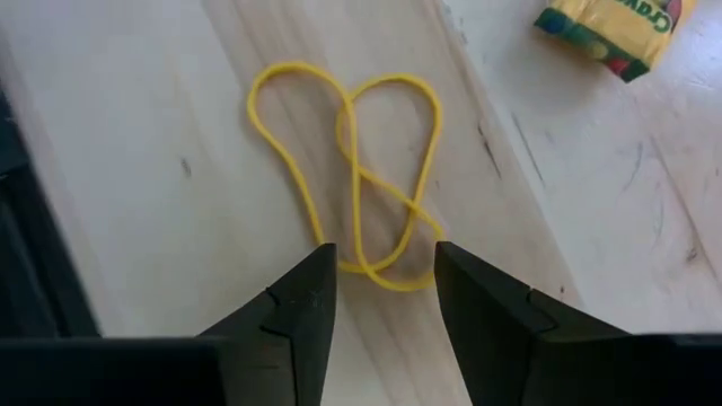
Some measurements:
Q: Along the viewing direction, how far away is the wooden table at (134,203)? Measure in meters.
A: 0.114 m
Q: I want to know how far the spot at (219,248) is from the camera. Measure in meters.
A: 0.114 m
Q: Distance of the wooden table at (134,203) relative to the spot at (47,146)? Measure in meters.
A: 0.033 m
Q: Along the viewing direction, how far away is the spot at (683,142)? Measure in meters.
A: 0.123 m
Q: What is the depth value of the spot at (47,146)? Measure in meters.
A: 0.113 m
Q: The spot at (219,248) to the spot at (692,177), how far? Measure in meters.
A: 0.158 m
